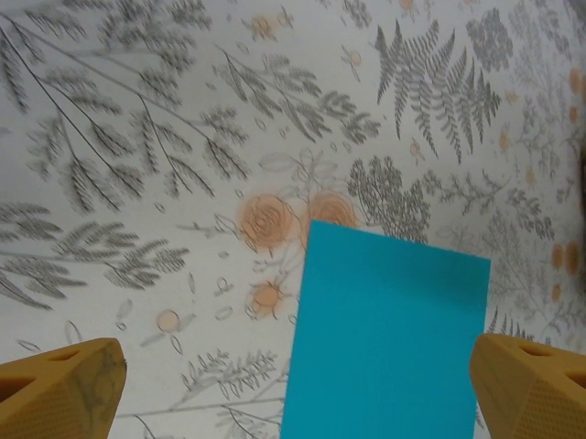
Q: Say the depth of the spot at (253,200). [cm]
A: 17.8 centimetres
Q: Say the depth of the spot at (313,390). [cm]
A: 19.9 centimetres
Q: Say the depth of the spot at (498,382). [cm]
A: 8.2 centimetres
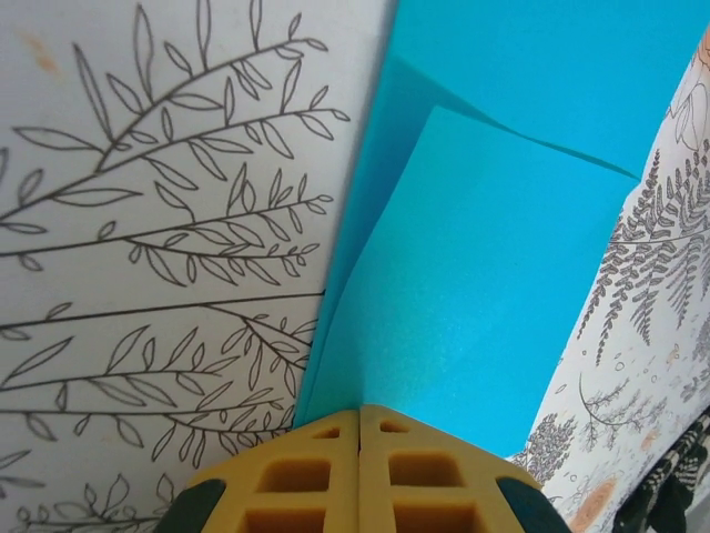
Q: Say the depth of the spot at (194,415). [cm]
A: 7.2 centimetres
Q: Say the depth of the spot at (195,169). [cm]
A: 5.8 centimetres
Q: Say the depth of the spot at (641,459). [cm]
A: 25.4 centimetres
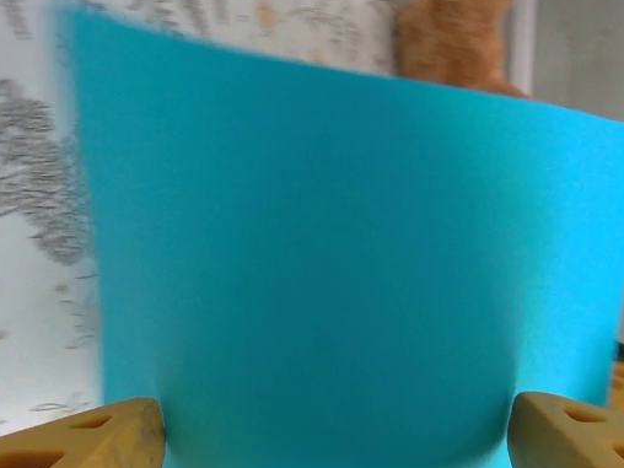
Q: Say the depth of the spot at (82,313). [cm]
A: 19.5 centimetres
Q: Say the depth of the spot at (503,440). [cm]
A: 9.6 centimetres
Q: Say the depth of the spot at (558,43). [cm]
A: 66.3 centimetres
